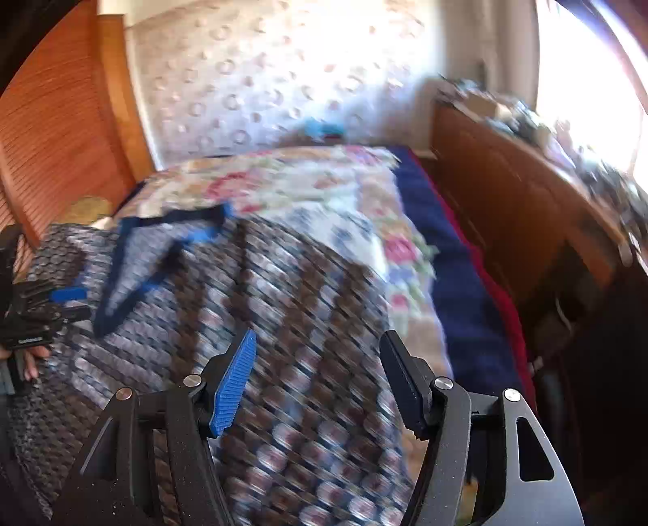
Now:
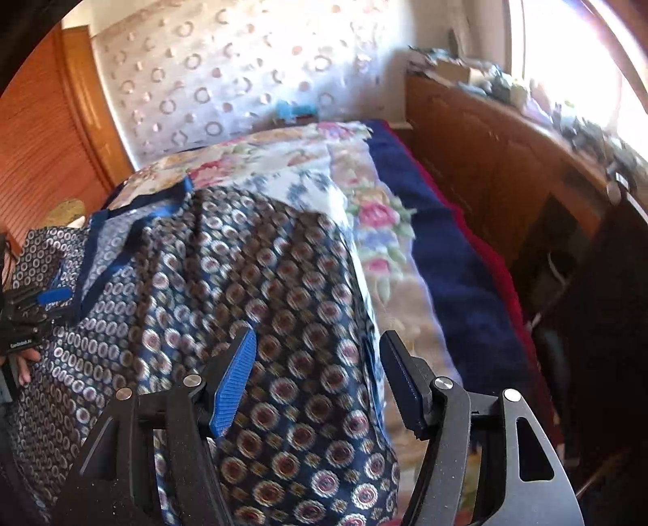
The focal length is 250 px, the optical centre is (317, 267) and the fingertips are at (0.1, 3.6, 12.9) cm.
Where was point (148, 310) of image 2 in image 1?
[196, 347]
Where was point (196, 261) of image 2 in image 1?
[243, 299]
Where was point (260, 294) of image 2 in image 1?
[309, 342]
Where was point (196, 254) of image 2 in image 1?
[242, 291]
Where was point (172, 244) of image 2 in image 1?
[216, 277]
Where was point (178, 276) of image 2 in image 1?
[227, 315]
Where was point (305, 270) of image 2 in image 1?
[352, 323]
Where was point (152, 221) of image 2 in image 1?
[190, 245]
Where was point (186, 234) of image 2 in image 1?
[233, 269]
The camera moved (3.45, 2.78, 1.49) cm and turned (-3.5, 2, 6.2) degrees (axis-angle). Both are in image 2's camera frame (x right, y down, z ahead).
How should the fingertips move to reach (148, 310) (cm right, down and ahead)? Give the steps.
Match in image 1: (196, 347)
Lens distortion: too large to triangulate
Estimated depth ≈ 15.2 cm
Right of the camera ≈ -12.5 cm
Down from the camera ≈ 3.2 cm
Offset = (right, down, depth) - fingertips = (-12.5, 3.2, 15.2) - (0.1, 3.6, 12.9) = (-12.6, -0.4, 2.3) cm
Between the fingers? no
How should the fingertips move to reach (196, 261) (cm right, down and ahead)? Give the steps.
Match in image 1: (243, 299)
Lens distortion: too large to triangulate
Estimated depth ≈ 19.0 cm
Right of the camera ≈ -10.0 cm
Down from the camera ≈ -0.5 cm
Offset = (right, down, depth) - fingertips = (-10.0, -0.5, 19.0) - (0.1, 3.6, 12.9) = (-10.1, -4.1, 6.1) cm
Between the fingers? no
